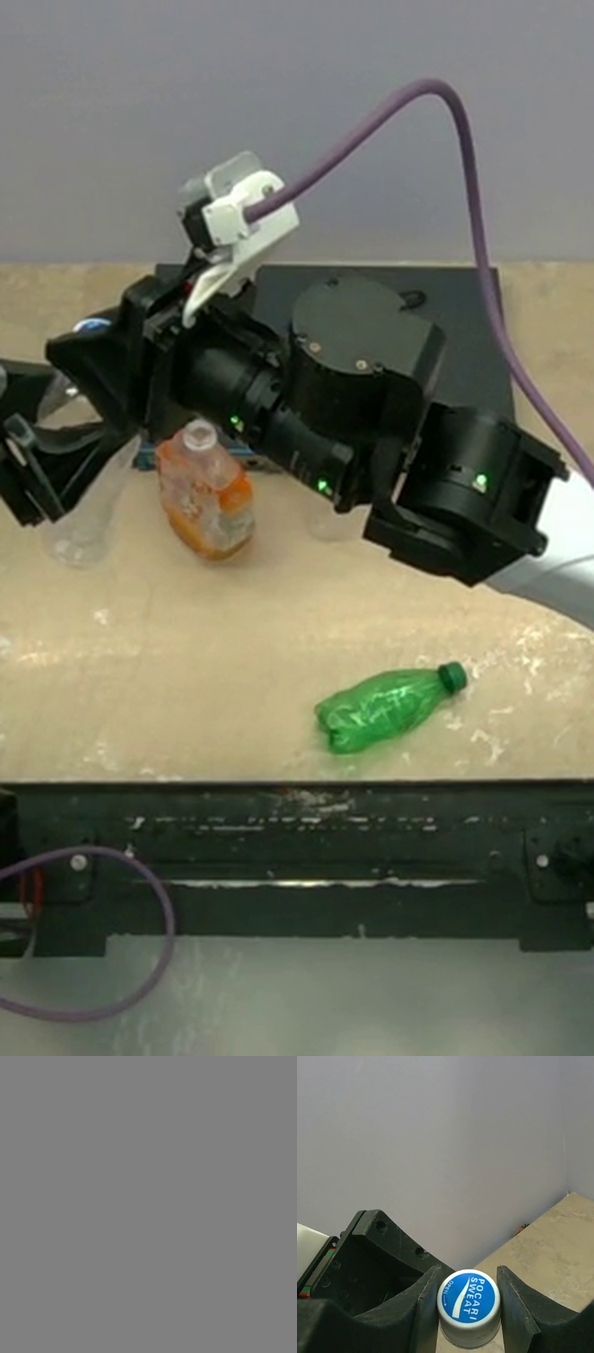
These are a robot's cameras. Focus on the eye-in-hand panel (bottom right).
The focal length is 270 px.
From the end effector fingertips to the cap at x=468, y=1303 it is 0.025 m.
